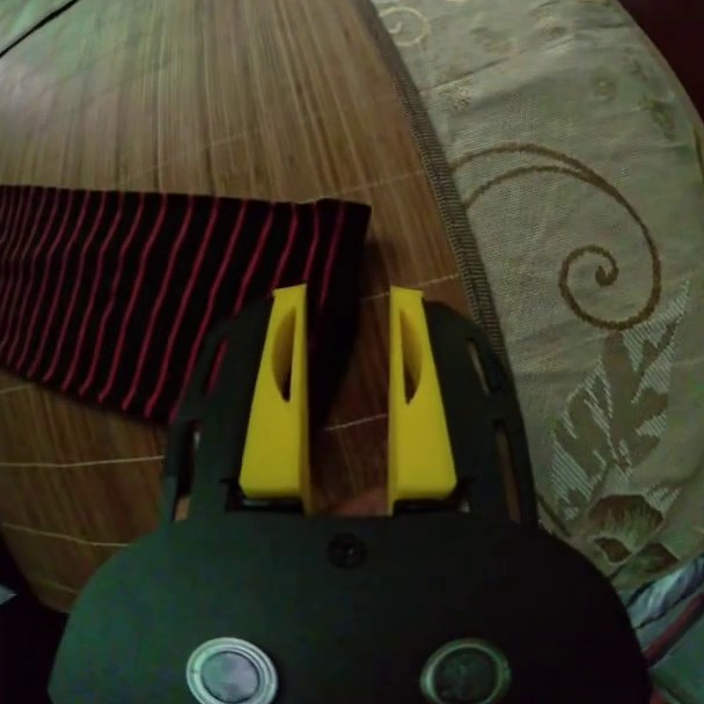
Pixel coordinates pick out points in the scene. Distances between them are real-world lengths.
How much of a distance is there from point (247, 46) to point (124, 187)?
167 millimetres

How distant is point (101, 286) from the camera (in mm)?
204

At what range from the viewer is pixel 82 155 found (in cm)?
20.2

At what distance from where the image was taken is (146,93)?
0.199 meters

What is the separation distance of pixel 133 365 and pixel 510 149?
0.318m

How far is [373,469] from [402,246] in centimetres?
15.1

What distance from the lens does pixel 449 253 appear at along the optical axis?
203 mm

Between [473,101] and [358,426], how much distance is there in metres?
0.253

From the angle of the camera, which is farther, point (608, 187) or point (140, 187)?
point (140, 187)

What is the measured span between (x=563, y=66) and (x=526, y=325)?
8.12 inches

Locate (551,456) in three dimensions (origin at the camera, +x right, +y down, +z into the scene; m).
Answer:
(0.144, 0.080, 0.205)

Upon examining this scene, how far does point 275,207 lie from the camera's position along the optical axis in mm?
203

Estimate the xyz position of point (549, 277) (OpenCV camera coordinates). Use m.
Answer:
(0.136, -0.048, 0.193)

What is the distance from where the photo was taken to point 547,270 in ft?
0.633

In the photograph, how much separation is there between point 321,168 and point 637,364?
27.0cm

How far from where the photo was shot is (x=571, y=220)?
0.181 m

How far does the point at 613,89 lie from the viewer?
0.447 ft

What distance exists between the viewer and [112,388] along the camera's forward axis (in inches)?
8.21

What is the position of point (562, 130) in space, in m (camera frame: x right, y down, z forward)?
(0.154, -0.154, 0.166)

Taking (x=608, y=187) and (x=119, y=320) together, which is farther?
(x=119, y=320)
